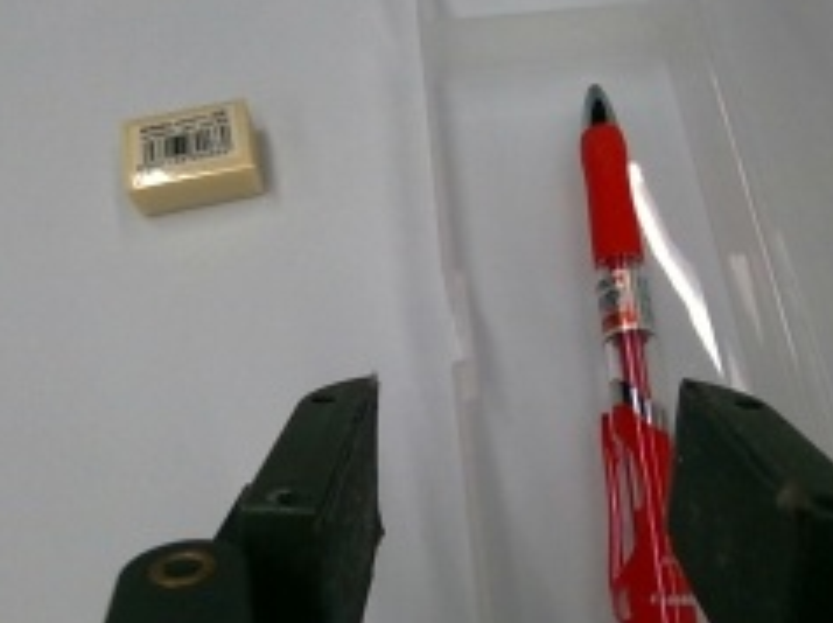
The object referred to as the small cream eraser is roughly 0.03 meters long.
A gripper closing on the small cream eraser needs an opening of about 0.02 meters.
Measured point to point, the small cream eraser at column 190, row 166 and the red pen at column 656, row 607 are 0.15 meters apart.
